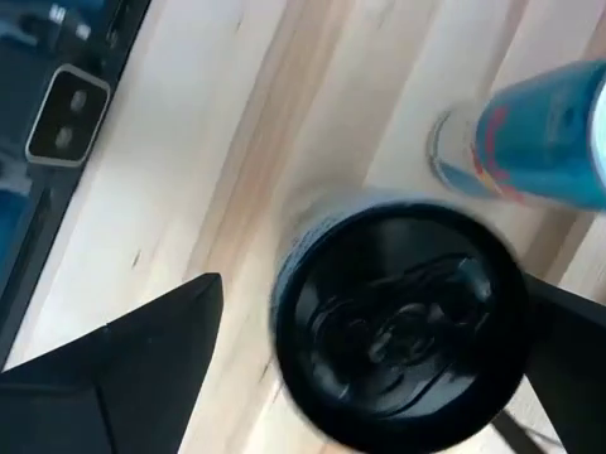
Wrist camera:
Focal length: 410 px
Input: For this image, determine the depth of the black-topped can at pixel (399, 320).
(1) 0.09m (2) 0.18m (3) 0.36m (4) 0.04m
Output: 1
